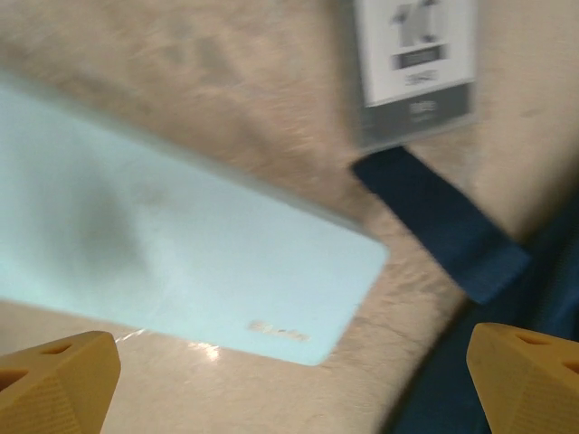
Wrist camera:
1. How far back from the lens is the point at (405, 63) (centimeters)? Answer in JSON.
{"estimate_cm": 13.2}
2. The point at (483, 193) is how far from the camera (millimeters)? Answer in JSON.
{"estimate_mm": 177}
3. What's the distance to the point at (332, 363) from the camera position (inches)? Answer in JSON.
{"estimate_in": 7.6}
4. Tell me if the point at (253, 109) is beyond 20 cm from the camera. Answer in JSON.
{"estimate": false}
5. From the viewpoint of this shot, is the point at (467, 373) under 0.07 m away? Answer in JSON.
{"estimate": false}
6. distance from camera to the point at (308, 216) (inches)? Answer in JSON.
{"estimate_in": 5.0}
